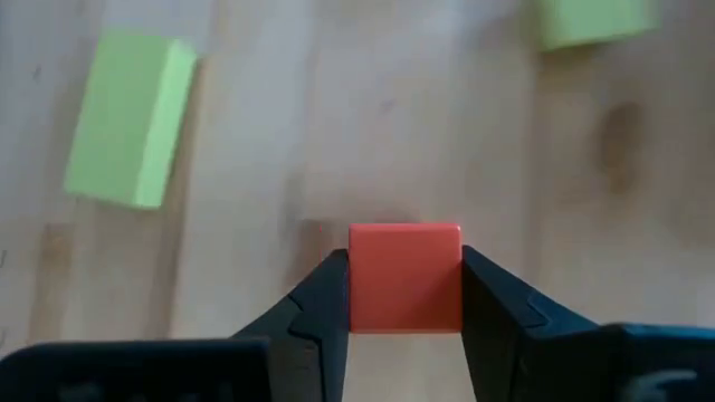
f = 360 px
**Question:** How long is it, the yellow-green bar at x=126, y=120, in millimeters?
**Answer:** 58 millimeters

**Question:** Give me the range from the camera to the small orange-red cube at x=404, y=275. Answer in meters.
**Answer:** 0.094 meters

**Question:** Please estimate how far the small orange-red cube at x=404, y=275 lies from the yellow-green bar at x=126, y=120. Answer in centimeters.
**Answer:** 10.7 centimeters

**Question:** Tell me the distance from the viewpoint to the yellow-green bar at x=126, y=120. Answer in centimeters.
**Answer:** 12.2 centimeters

